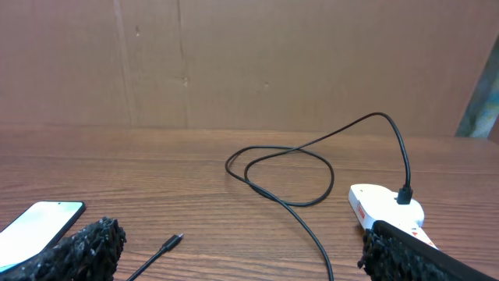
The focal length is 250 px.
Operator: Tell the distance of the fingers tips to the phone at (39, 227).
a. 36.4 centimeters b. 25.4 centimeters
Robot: a
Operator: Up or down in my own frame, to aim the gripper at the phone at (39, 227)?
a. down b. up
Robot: a
